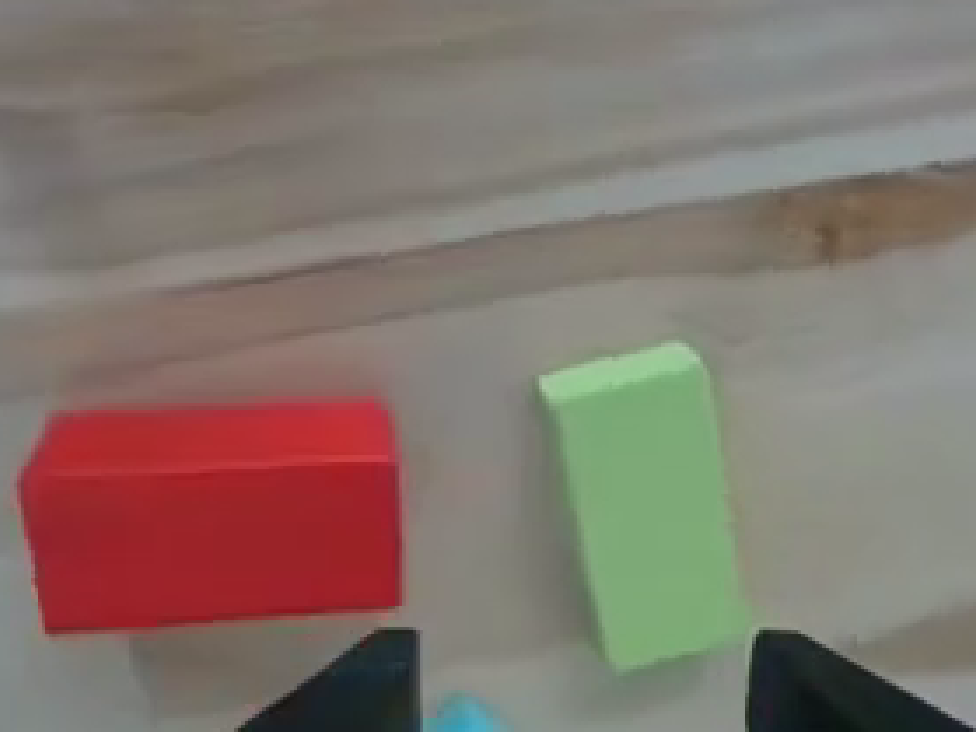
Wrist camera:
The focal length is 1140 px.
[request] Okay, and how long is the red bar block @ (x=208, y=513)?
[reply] I'd guess 6 cm.
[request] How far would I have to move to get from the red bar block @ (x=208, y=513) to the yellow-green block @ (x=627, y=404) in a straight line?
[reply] Around 8 cm, point to point.
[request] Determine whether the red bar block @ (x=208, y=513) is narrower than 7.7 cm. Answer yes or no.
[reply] Yes.
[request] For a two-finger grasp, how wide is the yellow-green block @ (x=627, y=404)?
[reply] 3 cm, roughly.
